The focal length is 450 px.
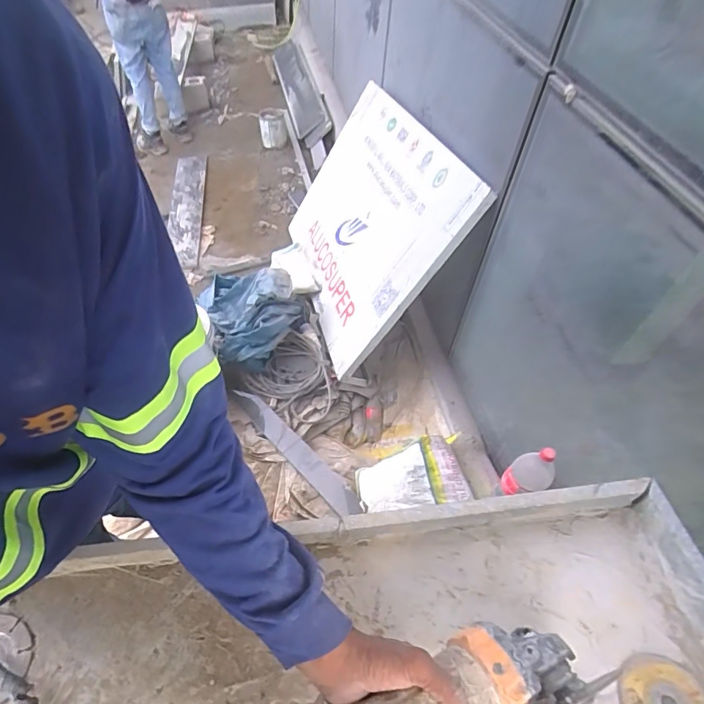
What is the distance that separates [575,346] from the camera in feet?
5.806

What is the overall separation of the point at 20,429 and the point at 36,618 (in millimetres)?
390

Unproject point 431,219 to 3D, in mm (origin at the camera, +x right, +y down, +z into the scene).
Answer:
(206, -361, 1422)

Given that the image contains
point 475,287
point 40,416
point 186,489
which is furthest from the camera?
point 475,287

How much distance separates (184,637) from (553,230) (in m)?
1.491

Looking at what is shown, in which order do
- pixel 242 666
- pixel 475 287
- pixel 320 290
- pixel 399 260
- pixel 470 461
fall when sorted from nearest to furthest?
1. pixel 242 666
2. pixel 470 461
3. pixel 399 260
4. pixel 475 287
5. pixel 320 290

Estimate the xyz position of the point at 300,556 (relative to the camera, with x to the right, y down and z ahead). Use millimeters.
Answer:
(-48, 188, 388)

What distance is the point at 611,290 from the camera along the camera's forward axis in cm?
173.4

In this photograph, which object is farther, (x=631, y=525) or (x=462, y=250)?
(x=462, y=250)

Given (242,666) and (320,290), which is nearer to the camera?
(242,666)

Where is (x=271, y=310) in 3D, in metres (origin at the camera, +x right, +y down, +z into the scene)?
(-0.300, -0.134, 1.614)

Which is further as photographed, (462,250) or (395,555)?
(462,250)

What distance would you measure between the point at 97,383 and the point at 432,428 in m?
1.414

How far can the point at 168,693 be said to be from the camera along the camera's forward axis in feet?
1.369

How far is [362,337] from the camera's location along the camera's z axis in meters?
1.584

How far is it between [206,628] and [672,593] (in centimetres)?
52.2

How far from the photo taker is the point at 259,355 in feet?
5.088

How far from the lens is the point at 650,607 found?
523mm

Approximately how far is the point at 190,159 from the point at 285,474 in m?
1.975

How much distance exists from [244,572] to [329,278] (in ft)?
5.028

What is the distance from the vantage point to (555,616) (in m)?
0.512

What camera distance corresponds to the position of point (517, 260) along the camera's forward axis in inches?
63.42

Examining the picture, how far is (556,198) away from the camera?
1436 mm
